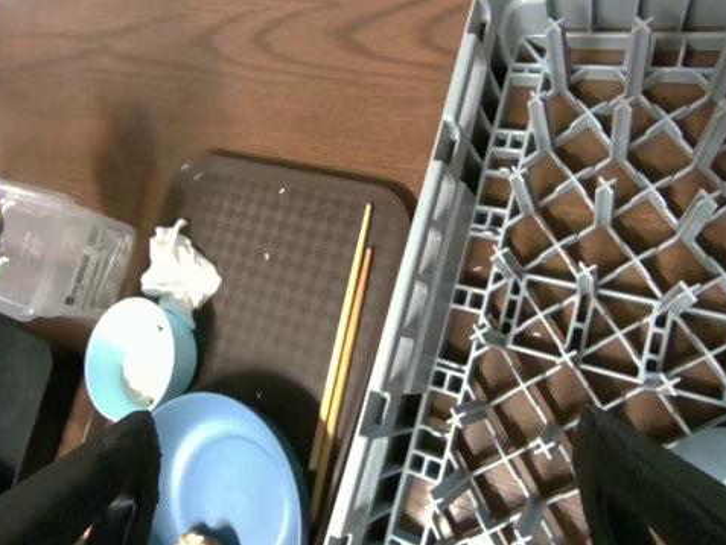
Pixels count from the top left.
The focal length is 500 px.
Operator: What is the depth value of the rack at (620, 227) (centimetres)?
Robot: Around 36.5 cm.
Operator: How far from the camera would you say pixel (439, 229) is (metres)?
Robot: About 0.358 m from the camera.
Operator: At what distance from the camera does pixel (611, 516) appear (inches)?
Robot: Looks like 3.4 in.
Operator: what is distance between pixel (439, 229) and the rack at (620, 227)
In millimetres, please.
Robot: They're about 137 mm apart.
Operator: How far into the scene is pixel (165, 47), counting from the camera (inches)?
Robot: 25.1 in or so.
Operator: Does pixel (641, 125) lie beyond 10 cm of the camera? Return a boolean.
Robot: true
